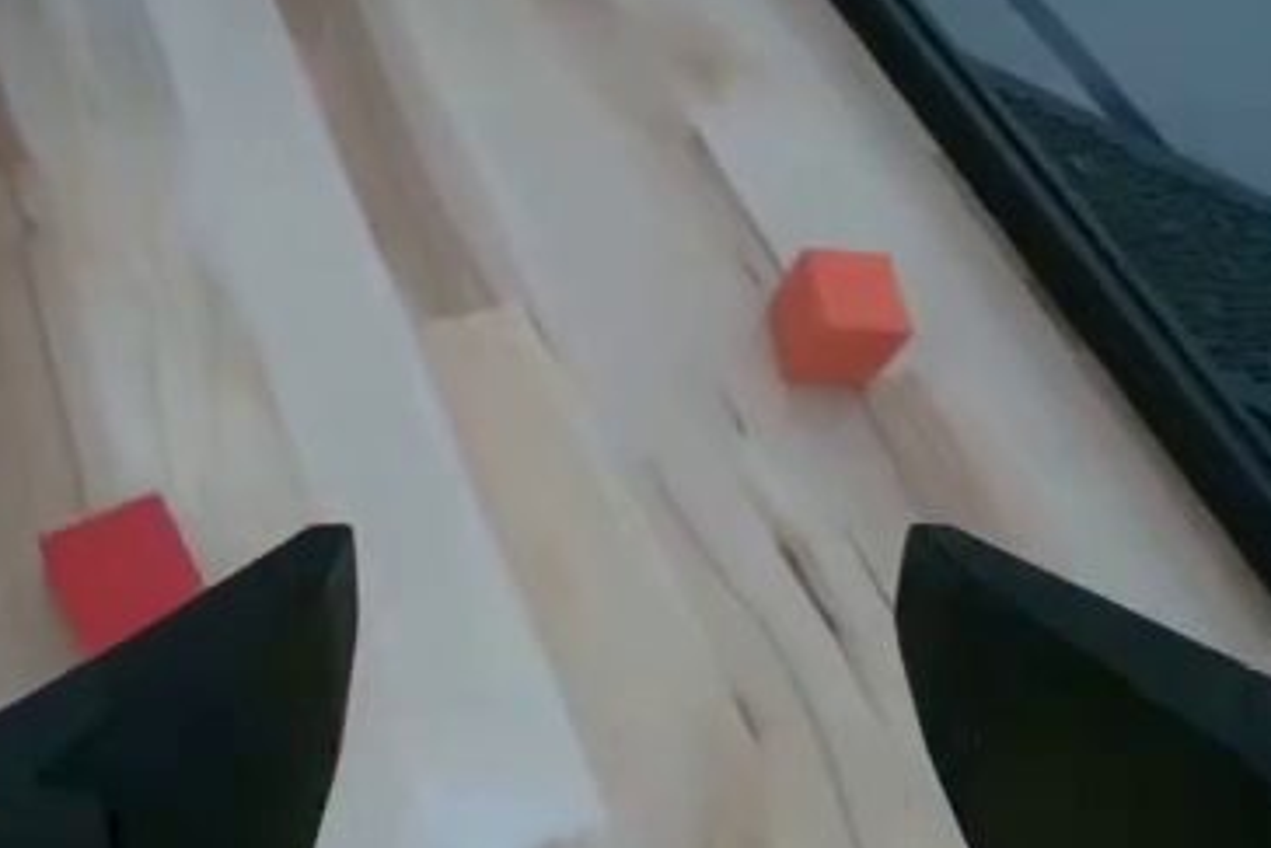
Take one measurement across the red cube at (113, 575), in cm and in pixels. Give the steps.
Real size ≈ 3.2 cm
Edges: (54, 603), (187, 541)
Apparent size = √((187 - 54)² + (603 - 541)²) = 147 px
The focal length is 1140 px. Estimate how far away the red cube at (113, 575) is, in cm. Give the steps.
Distance from the camera = focal length · real size / apparent size = 1140 · 3.2 / 147 = 24.8 cm
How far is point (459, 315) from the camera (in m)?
0.34
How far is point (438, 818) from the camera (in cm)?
26.3
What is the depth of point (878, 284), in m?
0.34
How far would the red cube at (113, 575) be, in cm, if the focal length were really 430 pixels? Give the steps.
Distance from the camera = focal length · real size / apparent size = 430 · 3.2 / 147 = 9.4 cm
